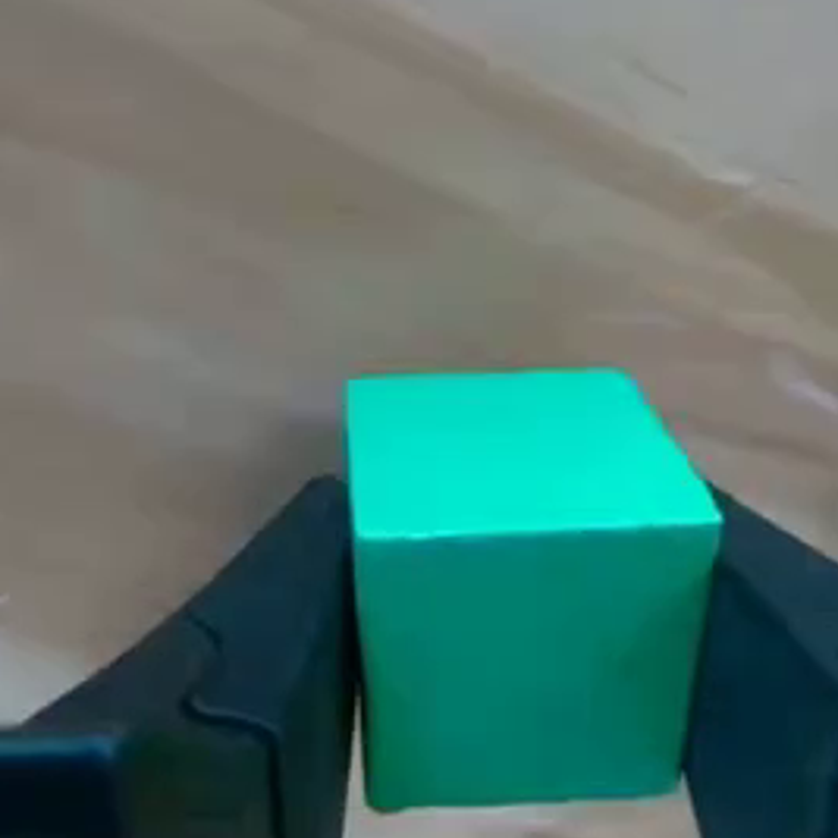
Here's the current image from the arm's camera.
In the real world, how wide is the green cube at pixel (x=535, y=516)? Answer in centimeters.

Around 2.9 centimeters across.

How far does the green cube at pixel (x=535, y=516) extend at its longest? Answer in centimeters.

Estimated 4.2 centimeters.

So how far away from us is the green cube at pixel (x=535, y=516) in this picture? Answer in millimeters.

Maybe 84 millimeters.

